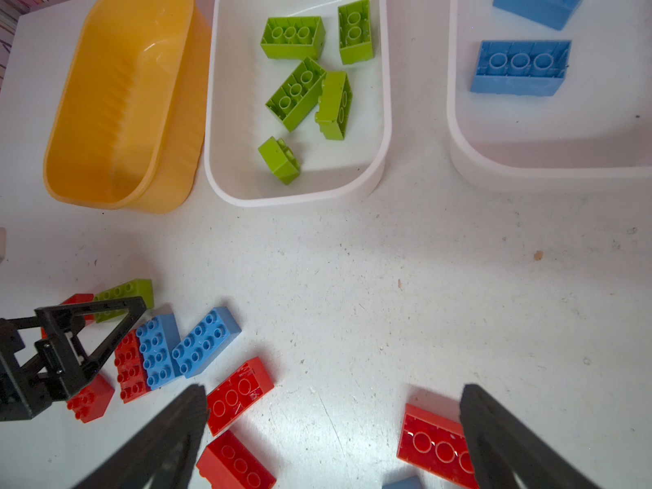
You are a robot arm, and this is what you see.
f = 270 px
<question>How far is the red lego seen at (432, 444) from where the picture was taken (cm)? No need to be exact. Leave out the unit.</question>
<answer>20</answer>
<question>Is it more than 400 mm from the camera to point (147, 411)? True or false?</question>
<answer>False</answer>
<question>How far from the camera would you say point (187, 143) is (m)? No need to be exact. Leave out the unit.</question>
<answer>0.30</answer>
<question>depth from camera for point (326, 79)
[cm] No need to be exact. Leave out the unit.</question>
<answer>26</answer>
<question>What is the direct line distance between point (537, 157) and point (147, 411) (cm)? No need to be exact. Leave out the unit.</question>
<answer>45</answer>
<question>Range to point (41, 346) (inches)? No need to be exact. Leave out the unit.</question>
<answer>8</answer>
